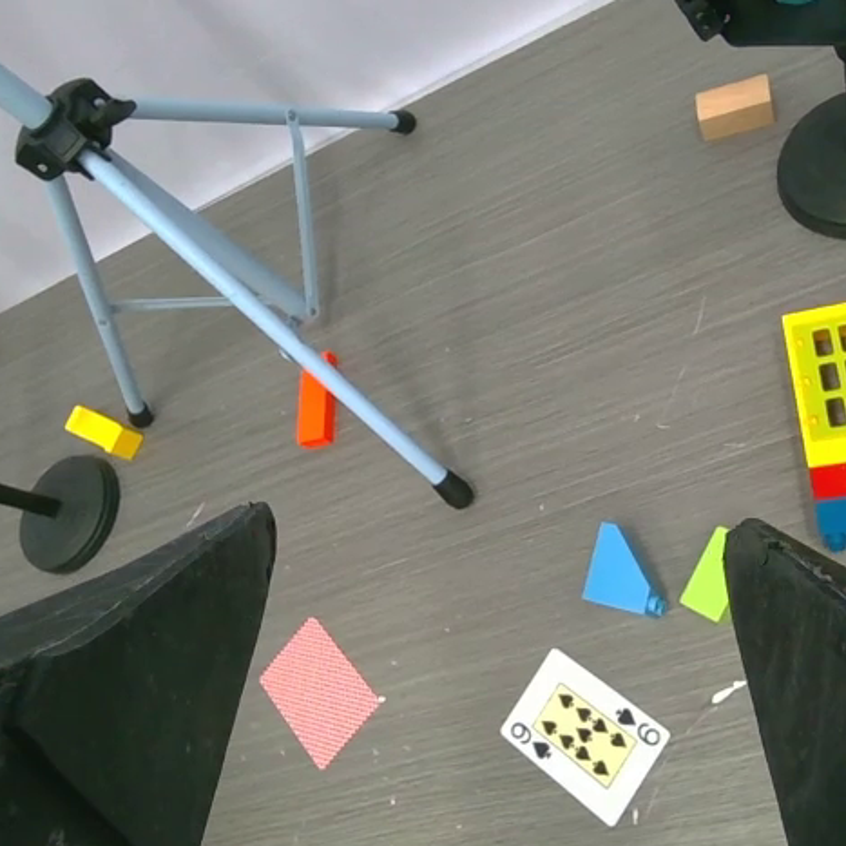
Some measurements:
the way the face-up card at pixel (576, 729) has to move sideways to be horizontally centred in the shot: left.
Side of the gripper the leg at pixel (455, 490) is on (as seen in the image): left
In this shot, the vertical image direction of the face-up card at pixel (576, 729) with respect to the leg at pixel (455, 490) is down.
